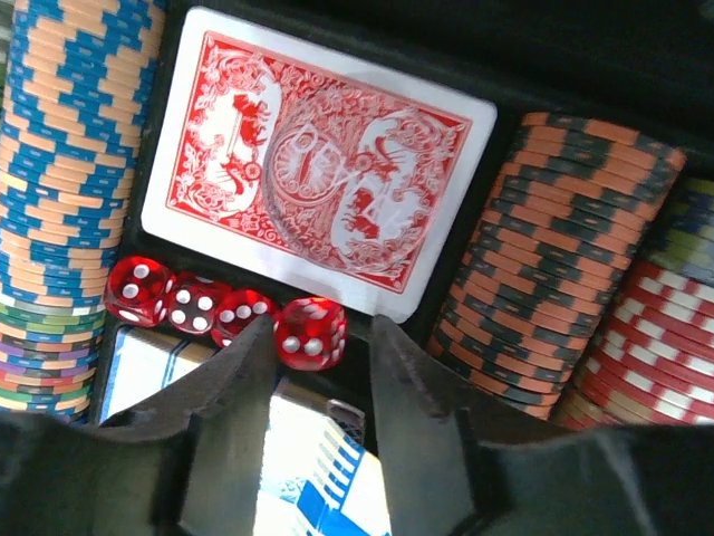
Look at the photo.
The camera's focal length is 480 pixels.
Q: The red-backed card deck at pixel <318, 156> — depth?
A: Looks like 13.4 cm.
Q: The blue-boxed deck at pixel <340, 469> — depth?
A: Looks like 15.0 cm.
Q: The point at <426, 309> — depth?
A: Looks like 14.7 cm.
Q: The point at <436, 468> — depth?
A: Looks like 6.4 cm.
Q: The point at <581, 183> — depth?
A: Looks like 11.5 cm.
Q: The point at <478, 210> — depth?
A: Looks like 13.7 cm.
